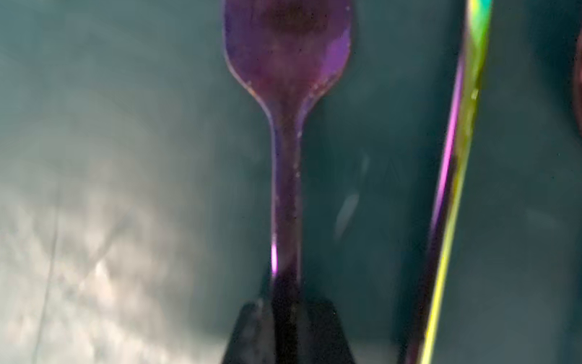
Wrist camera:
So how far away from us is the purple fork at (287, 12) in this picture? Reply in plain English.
Measured from the camera, the purple fork at (287, 12) is 8.1 cm away.
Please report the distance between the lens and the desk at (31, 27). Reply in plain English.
In this image, the depth of the desk at (31, 27) is roughly 8.7 cm.
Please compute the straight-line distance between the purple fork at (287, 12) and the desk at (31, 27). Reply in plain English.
distance from the purple fork at (287, 12) to the desk at (31, 27) is roughly 4.9 cm
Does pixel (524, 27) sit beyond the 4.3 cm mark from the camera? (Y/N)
Y
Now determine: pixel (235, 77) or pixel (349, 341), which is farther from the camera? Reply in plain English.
Of the pair pixel (235, 77) and pixel (349, 341), the one farther out is pixel (349, 341).
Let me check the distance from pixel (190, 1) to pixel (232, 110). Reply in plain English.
The distance separating pixel (190, 1) and pixel (232, 110) is roughly 2.1 cm.
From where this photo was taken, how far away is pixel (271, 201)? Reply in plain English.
Pixel (271, 201) appears at a camera distance of 9.9 cm.
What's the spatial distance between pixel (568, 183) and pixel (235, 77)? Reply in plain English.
The segment joining pixel (568, 183) and pixel (235, 77) has a length of 6.7 cm.
